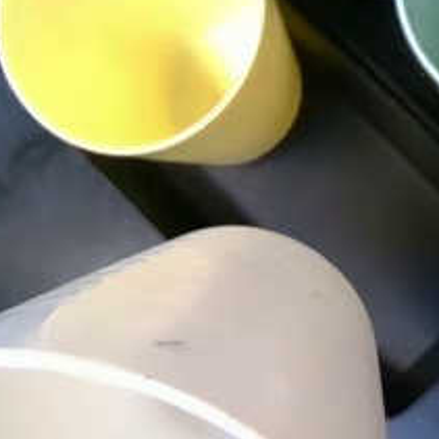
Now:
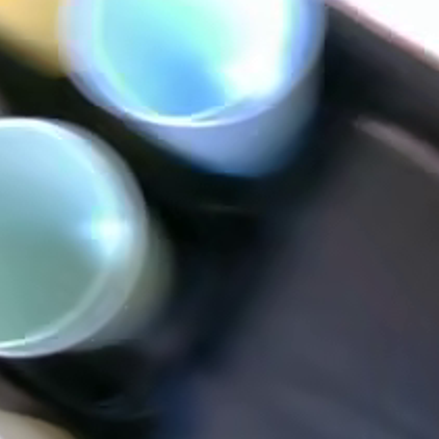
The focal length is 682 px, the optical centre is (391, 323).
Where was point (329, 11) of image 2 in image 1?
out of view
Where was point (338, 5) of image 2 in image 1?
out of view
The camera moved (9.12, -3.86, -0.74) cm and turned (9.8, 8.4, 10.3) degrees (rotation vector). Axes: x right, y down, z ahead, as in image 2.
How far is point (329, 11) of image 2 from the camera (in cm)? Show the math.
Match in image 1: out of view, so can't triangulate
Depth ≈ 25.6 cm
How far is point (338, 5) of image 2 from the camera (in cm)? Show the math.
Match in image 1: out of view, so can't triangulate
Depth ≈ 25.5 cm
